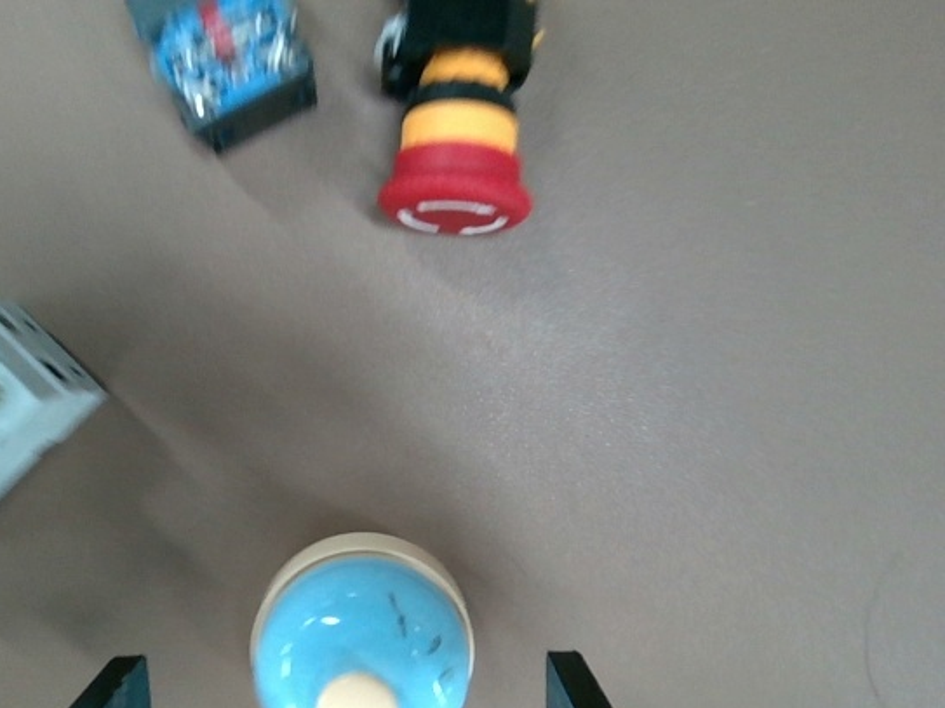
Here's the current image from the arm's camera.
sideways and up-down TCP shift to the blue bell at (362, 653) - right: 4 millimetres / up: 2 millimetres
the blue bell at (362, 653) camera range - 165 millimetres
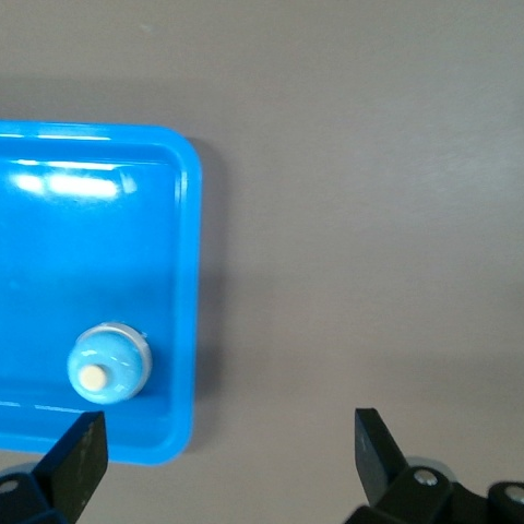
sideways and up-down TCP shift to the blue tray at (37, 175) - left: 168 millimetres / up: 111 millimetres
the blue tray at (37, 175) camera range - 344 millimetres
